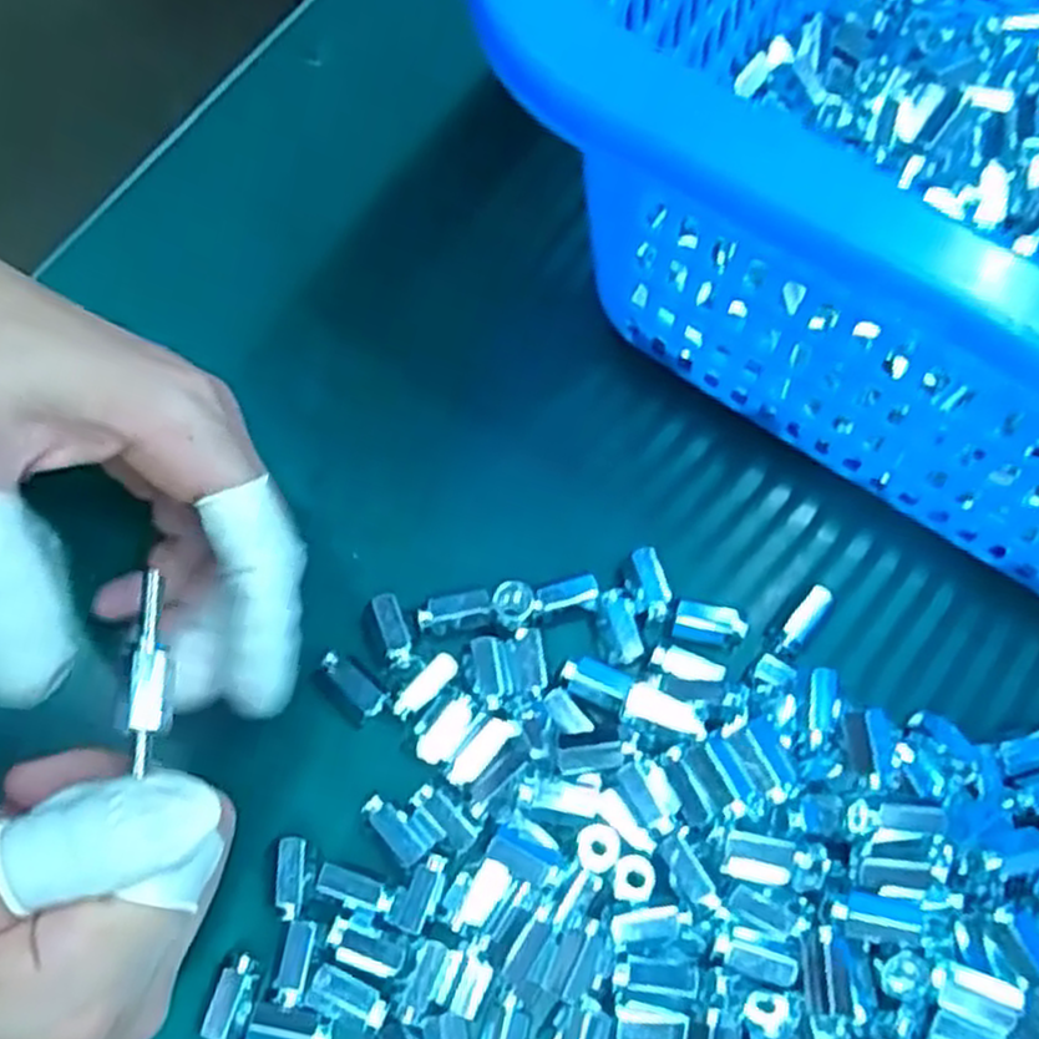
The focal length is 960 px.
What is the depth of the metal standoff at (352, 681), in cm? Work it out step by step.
Endpoints: (322, 657), (379, 714)
True span ≈ 2.3 cm
Span in the image = √((379 − 322)² + (714 − 657)²) = 81 px
Distance from the camera = focal length × true span ÷ span in the image = 960 × 2.3 ÷ 81 = 27.3 cm
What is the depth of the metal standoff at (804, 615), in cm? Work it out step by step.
Endpoints: (828, 587), (778, 653)
True span ≈ 2.5 cm
Span in the image = √((828 − 778)² + (653 − 587)²) = 83 px
Distance from the camera = focal length × true span ÷ span in the image = 960 × 2.5 ÷ 83 = 28.9 cm
